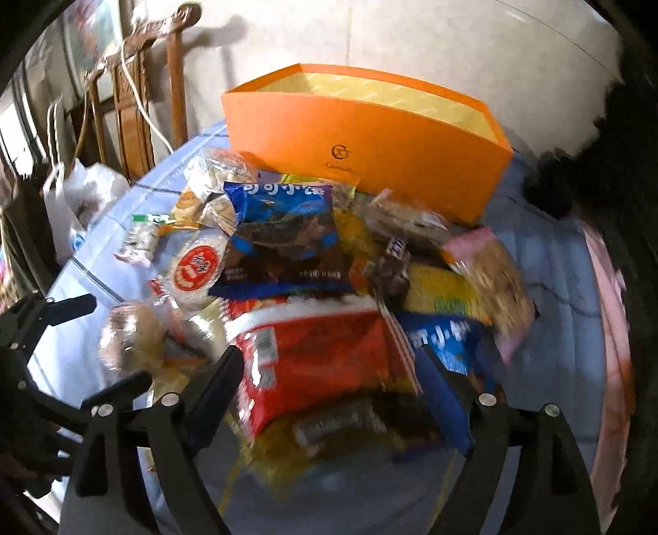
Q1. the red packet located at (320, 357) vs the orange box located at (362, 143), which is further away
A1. The orange box

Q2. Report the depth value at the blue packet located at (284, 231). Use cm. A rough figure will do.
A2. ~16 cm

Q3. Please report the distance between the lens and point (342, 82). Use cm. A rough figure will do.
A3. ~34 cm

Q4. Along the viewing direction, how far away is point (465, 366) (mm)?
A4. ~143 mm

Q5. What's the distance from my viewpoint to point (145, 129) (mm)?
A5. ~440 mm

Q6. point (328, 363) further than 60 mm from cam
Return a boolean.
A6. True

